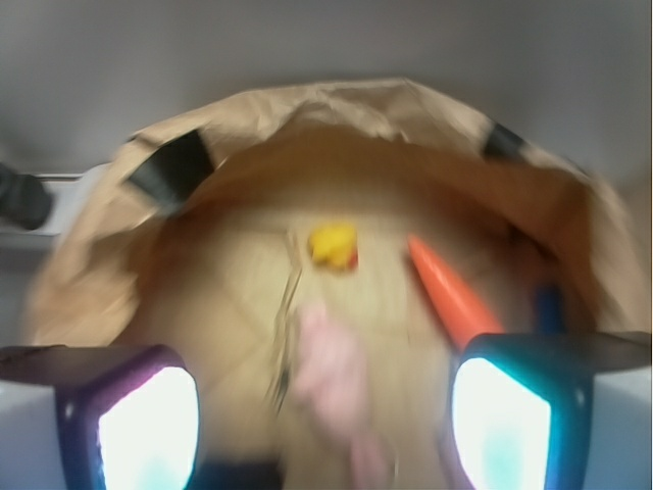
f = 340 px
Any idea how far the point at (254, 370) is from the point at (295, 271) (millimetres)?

65 mm

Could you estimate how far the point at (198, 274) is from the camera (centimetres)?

22 cm

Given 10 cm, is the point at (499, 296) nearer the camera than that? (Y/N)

N

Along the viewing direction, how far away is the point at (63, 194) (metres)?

0.27 m

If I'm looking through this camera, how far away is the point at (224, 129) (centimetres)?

15 cm

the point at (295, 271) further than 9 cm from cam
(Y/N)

Y

